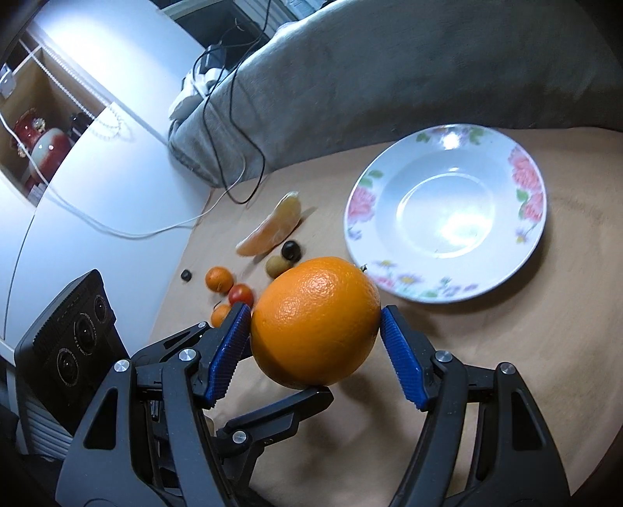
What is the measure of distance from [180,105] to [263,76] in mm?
226

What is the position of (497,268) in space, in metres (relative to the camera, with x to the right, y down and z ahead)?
(0.117, 0.014, 0.119)

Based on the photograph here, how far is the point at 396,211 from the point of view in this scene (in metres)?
0.21

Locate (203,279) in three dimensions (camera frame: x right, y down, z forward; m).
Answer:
(-0.194, 0.057, 0.387)

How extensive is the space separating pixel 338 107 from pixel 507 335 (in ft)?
0.95

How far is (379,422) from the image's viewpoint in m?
0.13

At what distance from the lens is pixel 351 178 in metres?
0.29

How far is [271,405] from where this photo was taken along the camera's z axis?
91mm

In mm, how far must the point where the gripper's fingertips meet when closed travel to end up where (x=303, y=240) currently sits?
159

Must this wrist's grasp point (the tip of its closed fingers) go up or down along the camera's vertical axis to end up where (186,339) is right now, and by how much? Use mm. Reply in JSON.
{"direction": "down", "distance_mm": 30}

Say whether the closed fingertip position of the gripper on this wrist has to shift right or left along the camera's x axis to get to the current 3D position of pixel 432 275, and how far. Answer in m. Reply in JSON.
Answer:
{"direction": "right", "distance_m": 0.084}

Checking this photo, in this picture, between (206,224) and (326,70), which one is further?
(206,224)

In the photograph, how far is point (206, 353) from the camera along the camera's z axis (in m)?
0.07

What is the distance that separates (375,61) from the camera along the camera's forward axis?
0.19 m

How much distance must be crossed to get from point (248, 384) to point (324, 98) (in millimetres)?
337

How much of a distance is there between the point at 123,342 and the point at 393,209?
1.893ft

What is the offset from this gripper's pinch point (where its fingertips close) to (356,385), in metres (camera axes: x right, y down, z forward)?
(0.031, 0.068, 0.029)

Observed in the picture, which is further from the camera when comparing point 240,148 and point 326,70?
point 240,148

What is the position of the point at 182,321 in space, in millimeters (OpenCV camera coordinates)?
(-227, 131, 359)

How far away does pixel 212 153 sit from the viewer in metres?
0.43

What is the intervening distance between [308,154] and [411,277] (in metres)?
0.27

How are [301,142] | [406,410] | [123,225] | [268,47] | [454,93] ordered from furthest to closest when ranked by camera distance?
[123,225] > [301,142] > [268,47] > [454,93] > [406,410]

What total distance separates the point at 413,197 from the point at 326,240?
0.10 meters

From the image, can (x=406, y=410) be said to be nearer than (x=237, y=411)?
Yes

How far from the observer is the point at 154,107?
16.01 inches

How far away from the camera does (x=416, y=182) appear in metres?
0.21

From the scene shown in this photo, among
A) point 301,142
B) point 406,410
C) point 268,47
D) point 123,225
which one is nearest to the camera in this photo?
point 406,410
